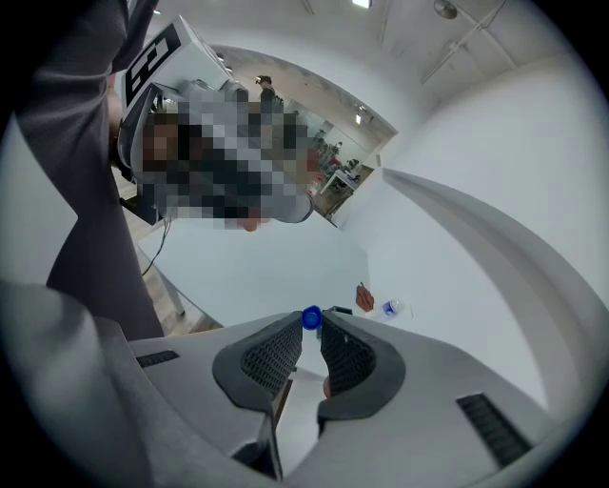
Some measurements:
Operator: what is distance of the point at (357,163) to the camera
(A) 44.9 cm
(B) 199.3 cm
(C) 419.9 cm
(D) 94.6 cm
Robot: (C)
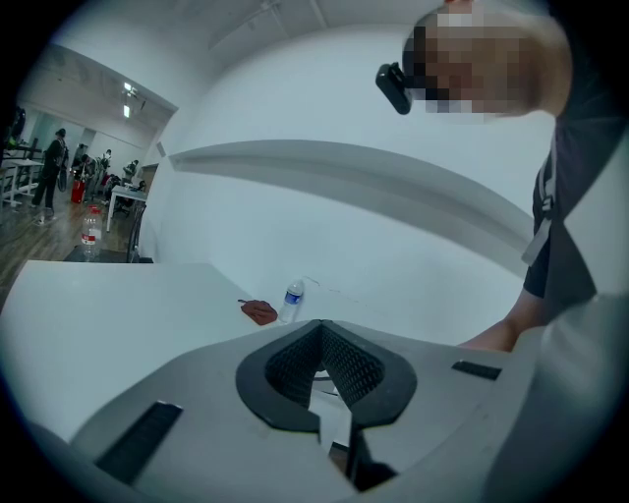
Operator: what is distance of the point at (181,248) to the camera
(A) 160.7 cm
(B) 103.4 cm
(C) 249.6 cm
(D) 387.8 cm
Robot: (B)
